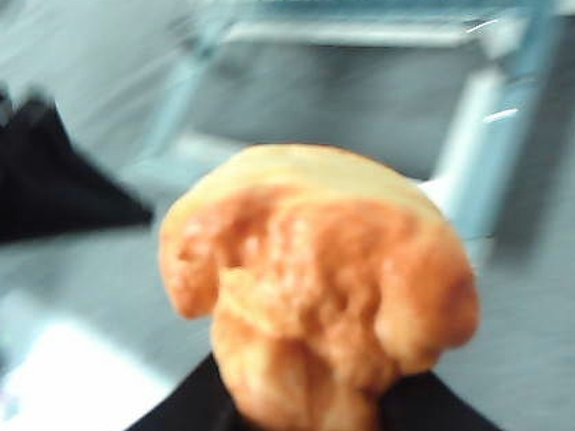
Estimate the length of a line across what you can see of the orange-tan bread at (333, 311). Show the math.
Real size: about 3.6 cm
Endpoints: (220, 371), (462, 243)
Apparent size = sqrt((462 - 220)^2 + (371 - 243)^2) = 274 px
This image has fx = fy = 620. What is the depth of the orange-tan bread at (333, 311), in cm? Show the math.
Distance from the camera = focal length * real size / apparent size = 620 * 3.6 / 274 = 8.1 cm
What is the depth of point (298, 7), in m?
0.470
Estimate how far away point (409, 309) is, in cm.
7.8
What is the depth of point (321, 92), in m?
0.455
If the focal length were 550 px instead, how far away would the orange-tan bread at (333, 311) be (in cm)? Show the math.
Distance from the camera = focal length * real size / apparent size = 550 * 3.6 / 274 = 7.2 cm
